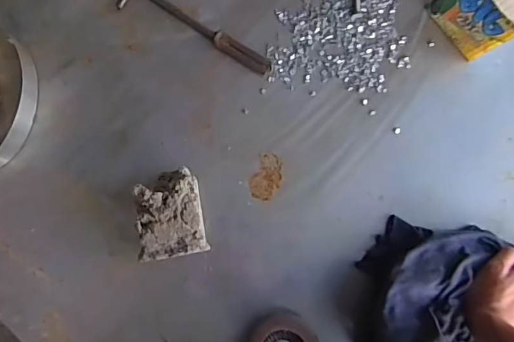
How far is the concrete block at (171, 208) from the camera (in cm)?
58.0
